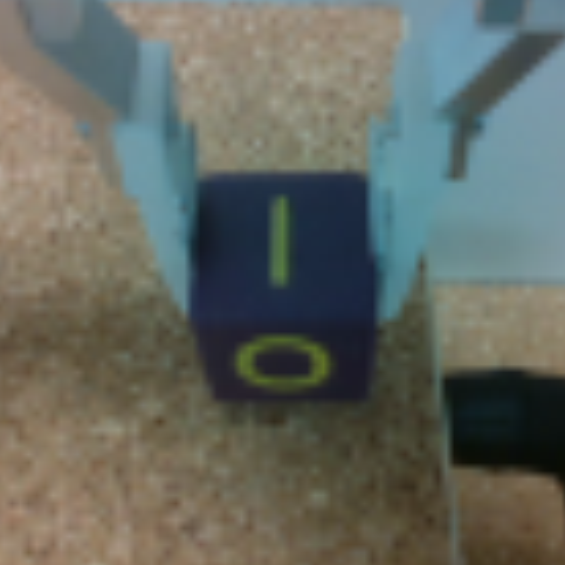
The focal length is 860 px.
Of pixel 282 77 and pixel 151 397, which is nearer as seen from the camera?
pixel 151 397

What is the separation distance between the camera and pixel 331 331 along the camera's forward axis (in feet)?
0.589

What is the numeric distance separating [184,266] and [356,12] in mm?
146

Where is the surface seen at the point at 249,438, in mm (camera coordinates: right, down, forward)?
(-7, 35, 194)

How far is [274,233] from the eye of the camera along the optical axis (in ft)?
0.600

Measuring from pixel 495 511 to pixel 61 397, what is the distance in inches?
10.78

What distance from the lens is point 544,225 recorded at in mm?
454

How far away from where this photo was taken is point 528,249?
469mm

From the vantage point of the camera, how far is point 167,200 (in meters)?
0.159

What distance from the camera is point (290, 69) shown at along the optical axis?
27.0 centimetres

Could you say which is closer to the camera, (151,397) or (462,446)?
(151,397)

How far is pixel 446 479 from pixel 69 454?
8.2 cm

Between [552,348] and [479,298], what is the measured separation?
48 mm

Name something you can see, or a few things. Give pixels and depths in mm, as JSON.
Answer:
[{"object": "purple block", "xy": [274, 290], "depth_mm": 179}]

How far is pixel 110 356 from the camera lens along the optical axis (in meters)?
0.207

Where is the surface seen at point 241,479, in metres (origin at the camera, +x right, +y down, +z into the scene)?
(-0.009, 0.043, 0.188)

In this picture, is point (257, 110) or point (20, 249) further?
point (257, 110)

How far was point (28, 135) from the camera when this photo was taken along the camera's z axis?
25.4cm
